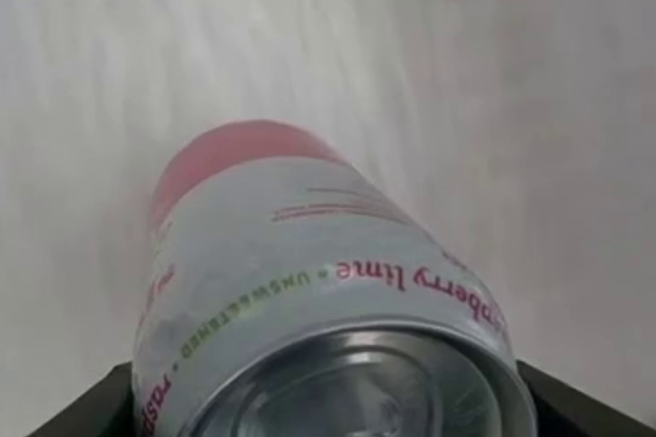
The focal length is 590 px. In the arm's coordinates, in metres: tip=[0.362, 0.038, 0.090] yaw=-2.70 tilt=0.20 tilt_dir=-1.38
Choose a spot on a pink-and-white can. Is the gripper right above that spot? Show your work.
Pink-and-white can: pixel (331, 430)
Going straight down, the gripper lands at: (321, 404)
Gap right in the picture ≈ -0.002 m
Gap up in the picture ≈ 0.005 m, after correcting for the viewing angle (in raw pixels, the point is below the landing spot)
Picture right, in the arm's axes = (cos(yaw), sin(yaw)) = (cos(-2.70), sin(-2.70)) = (-0.904, -0.427)
Picture up, in the arm's axes = (-sin(yaw), cos(yaw)) = (0.427, -0.904)
Move = gap right × picture right + gap up × picture up = -0.002 × (-0.904, -0.427) + 0.005 × (0.427, -0.904) = (0.004, -0.004) m
Goal = tip + move = (0.362, 0.038) + (0.004, -0.004) = (0.366, 0.034) m
Length of the move = √(0.004² + (-0.004)²) = 0.006 m
Lined up (within 0.02 m)? 0.006 < 0.02, so yes
